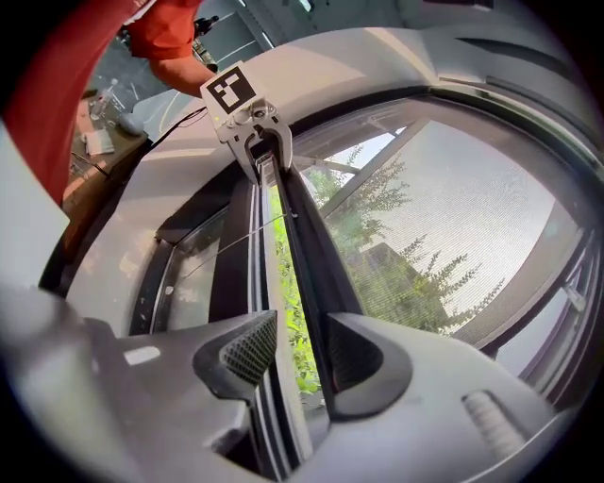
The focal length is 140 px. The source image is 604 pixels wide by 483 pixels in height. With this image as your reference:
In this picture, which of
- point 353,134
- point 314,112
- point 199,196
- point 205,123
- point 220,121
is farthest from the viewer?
point 199,196

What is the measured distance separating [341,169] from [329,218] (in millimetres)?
212

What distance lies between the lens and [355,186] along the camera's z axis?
549 mm

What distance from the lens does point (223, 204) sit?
54.3cm

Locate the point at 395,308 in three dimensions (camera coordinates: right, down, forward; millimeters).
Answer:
(259, 183, 328)

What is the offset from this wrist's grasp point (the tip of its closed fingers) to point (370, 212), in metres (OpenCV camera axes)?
(0.256, -0.159, 0.373)

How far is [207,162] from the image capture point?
396 mm

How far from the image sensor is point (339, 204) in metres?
0.60

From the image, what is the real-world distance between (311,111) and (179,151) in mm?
441

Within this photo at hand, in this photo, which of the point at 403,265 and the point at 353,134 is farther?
the point at 353,134

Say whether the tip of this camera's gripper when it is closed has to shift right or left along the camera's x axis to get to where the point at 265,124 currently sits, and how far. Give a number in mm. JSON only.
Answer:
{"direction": "left", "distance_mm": 51}

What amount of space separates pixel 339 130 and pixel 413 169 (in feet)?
0.95

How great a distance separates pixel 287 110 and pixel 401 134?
443 millimetres

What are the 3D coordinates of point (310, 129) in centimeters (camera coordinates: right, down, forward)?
(2.7, -34.7, 37.4)

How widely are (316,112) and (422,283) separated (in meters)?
0.59

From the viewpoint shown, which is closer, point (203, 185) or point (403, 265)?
point (403, 265)

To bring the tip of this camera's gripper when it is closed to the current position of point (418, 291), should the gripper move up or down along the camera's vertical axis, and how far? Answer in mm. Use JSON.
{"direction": "down", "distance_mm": 77}

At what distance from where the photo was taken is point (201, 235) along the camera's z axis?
0.61 metres

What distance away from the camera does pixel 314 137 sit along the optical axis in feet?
1.28

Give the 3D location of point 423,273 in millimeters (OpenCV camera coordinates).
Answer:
(322, 82, 306)

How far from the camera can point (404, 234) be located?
37.2 centimetres

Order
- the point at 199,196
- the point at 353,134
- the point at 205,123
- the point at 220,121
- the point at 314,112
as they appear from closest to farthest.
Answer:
the point at 220,121, the point at 205,123, the point at 314,112, the point at 353,134, the point at 199,196

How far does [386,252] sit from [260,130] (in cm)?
44.3

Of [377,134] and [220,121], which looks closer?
[220,121]

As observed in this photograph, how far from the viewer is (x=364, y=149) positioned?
0.48 metres

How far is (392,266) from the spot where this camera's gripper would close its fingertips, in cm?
38.3

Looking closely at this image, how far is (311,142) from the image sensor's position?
41.2 cm
